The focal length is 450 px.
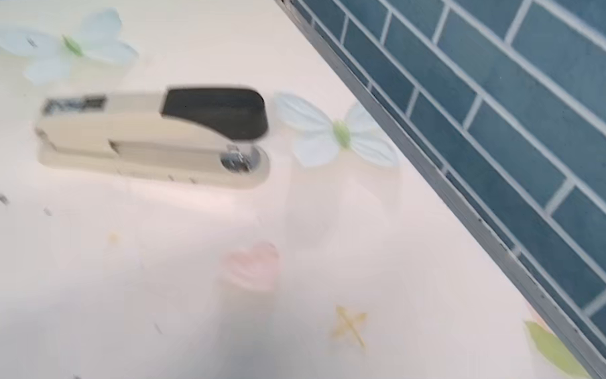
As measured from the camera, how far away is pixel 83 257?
0.896 ft

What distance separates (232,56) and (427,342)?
0.918 feet

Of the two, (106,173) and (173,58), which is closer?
(106,173)

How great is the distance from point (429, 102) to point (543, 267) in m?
0.162

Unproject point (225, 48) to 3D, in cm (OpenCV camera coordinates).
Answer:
(-7.4, -12.7, 42.1)

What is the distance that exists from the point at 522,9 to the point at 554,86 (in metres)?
0.055

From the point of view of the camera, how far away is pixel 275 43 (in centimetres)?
44.0

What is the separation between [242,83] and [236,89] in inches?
3.36

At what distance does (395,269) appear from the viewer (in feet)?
1.006

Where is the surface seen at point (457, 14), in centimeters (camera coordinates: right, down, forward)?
(12.8, -13.6, 36.3)

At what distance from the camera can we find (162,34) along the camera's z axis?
0.420 m

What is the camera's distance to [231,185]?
12.62 inches

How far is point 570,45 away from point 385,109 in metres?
0.212

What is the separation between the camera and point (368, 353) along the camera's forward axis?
0.270m

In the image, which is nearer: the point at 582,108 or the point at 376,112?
the point at 582,108

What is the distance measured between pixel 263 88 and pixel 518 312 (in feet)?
0.829

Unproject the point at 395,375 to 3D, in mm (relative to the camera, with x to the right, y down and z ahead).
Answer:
(52, 96, 266)

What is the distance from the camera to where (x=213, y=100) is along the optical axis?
301 mm

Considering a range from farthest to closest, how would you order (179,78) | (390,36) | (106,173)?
(390,36) > (179,78) > (106,173)

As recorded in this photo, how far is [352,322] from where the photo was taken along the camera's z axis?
0.280 meters

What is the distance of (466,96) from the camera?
38.3 cm

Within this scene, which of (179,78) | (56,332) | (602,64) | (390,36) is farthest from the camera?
(390,36)
